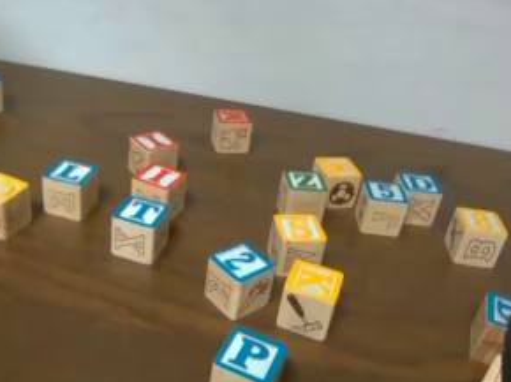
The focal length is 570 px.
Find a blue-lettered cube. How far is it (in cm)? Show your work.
Pixel: (242, 270)
Edges: (214, 254), (265, 305)
Apparent size = √((265 − 214)² + (305 − 254)²) = 72 px
Actual size ≈ 4.4 cm
Distance = focal length × actual size / apparent size = 570 × 4.4 / 72 = 34.8 cm
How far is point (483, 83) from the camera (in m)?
0.56
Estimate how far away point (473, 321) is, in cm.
35.0
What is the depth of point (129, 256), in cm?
37.7
